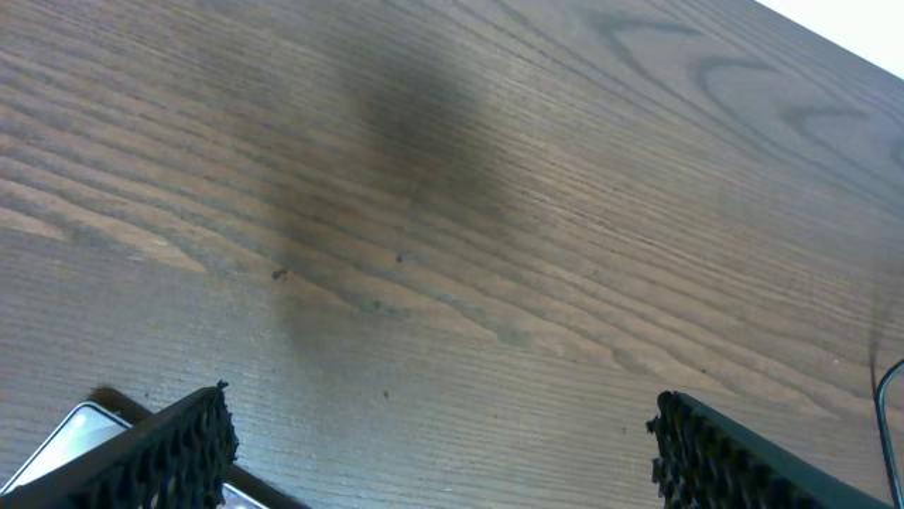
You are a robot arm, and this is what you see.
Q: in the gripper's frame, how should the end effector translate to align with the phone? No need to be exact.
Adjust 155 millimetres left and 79 millimetres down.

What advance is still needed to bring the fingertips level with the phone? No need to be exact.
Roughly 72 millimetres.

